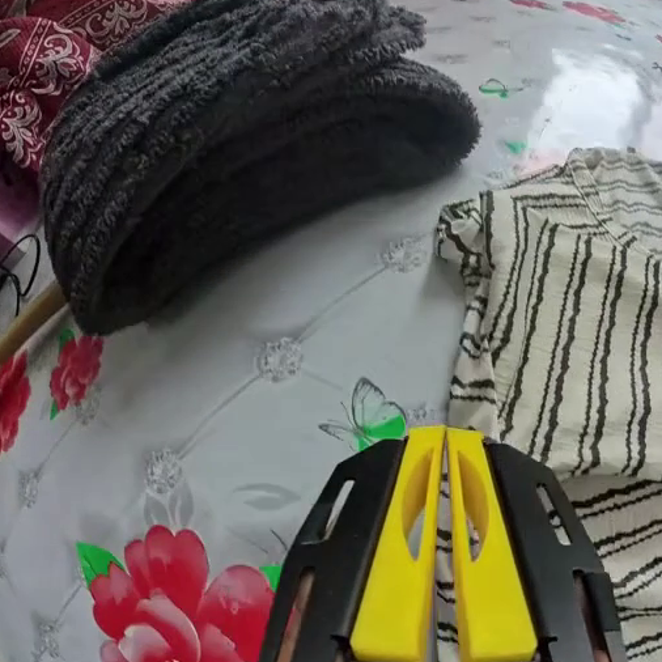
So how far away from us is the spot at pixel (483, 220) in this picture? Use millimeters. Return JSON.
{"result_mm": 209}
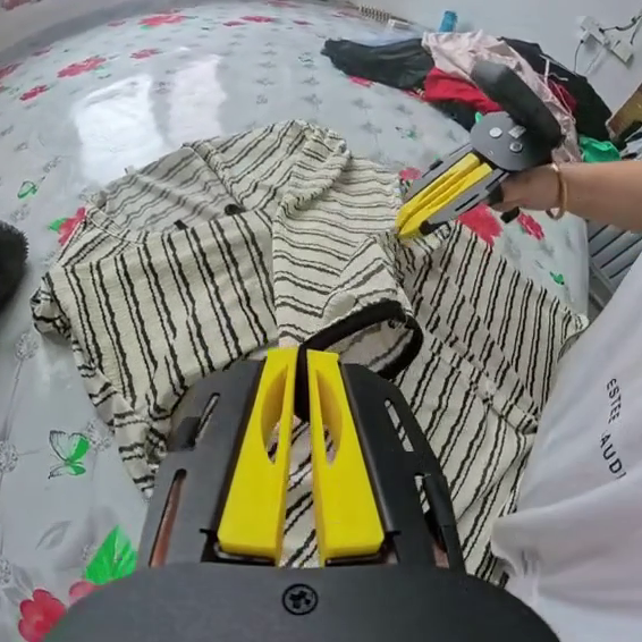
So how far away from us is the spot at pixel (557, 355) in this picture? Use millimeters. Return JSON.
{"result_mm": 363}
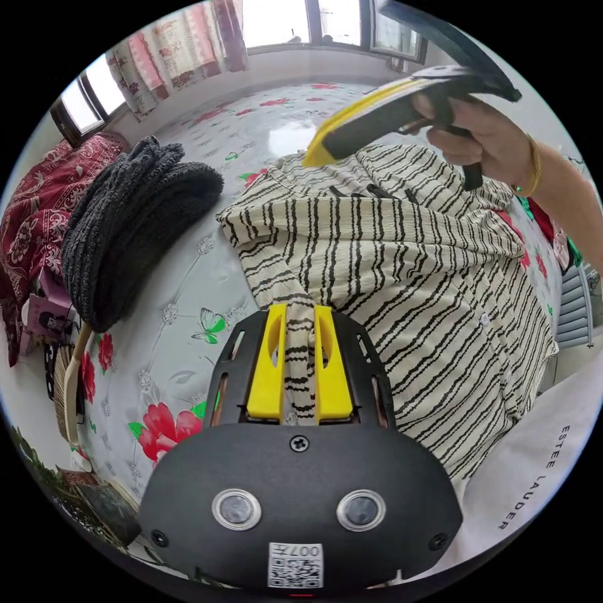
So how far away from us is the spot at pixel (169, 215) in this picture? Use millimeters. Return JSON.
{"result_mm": 195}
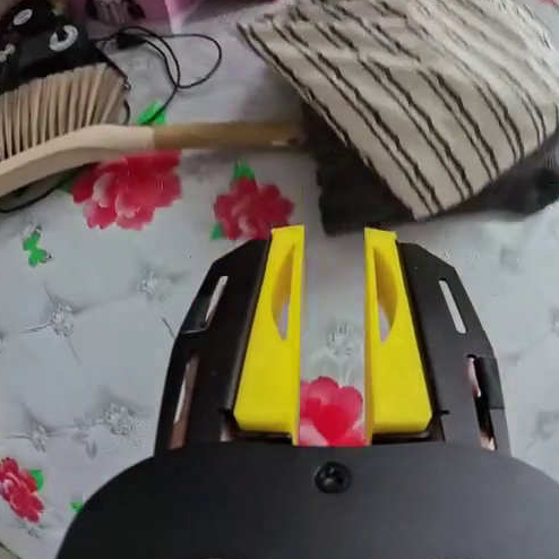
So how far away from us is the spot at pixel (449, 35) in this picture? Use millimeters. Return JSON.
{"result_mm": 171}
